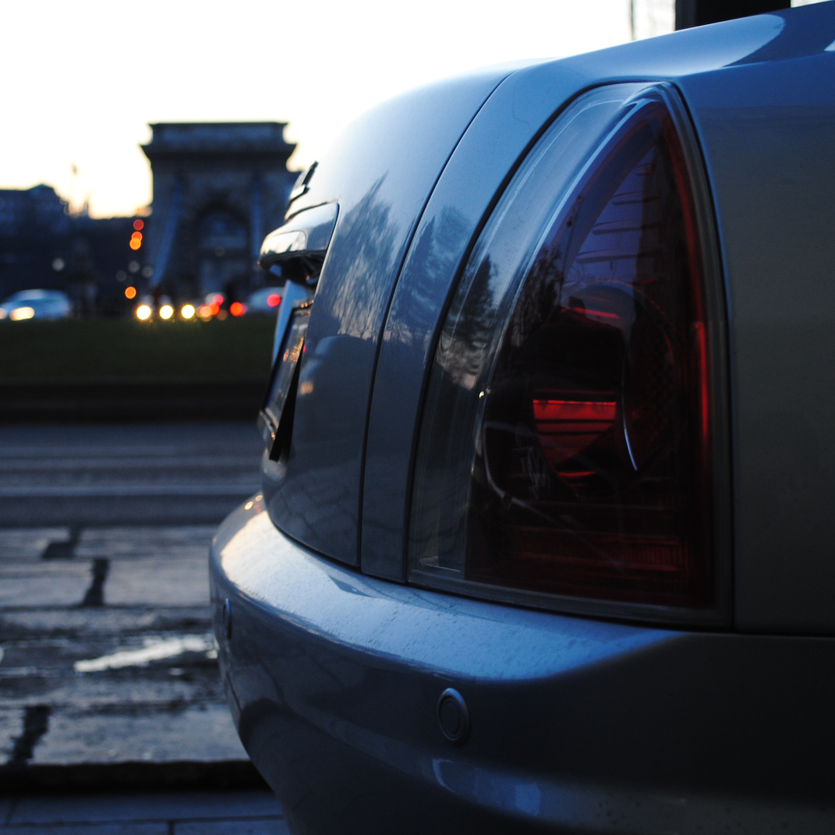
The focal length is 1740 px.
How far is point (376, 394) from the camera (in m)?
1.39
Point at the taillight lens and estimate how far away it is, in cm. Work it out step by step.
Pixel: (581, 377)
Edge pixels: (546, 602), (621, 85)
Span in the image = √((621 - 546)² + (602 - 85)²) = 522 px
Real span ≈ 38.0 cm
Depth = focal length · real span / span in the image = 1740 · 38.0 / 522 = 126.7 cm
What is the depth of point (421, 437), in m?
1.33
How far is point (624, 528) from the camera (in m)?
1.24
